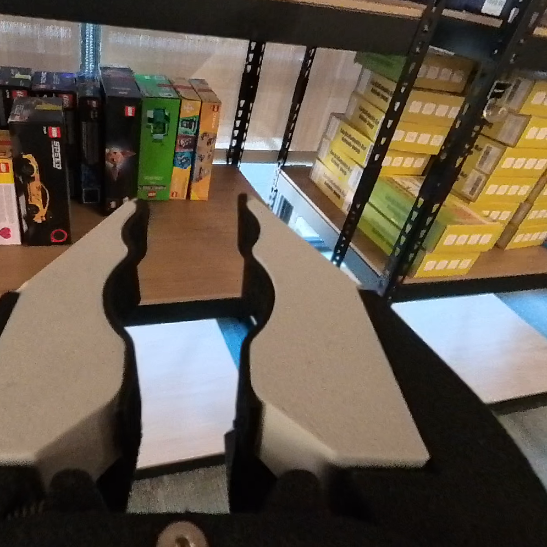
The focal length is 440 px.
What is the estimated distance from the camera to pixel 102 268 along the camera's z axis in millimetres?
96

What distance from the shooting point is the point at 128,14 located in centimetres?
49.3

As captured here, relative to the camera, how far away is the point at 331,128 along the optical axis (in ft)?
4.265

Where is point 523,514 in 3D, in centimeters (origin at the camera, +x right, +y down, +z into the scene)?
(3.1, 3.0, 6.6)

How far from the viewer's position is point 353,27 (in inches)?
24.81

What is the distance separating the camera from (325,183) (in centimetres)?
134.5

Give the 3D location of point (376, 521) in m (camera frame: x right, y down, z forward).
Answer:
(0.012, 0.031, 0.062)

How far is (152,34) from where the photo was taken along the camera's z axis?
1047 mm

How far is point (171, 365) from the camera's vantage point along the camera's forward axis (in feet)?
4.640

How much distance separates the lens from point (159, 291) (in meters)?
0.821

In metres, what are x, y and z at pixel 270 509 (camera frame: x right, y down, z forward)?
(-0.001, 0.030, 0.061)

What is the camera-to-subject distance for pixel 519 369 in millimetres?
1863
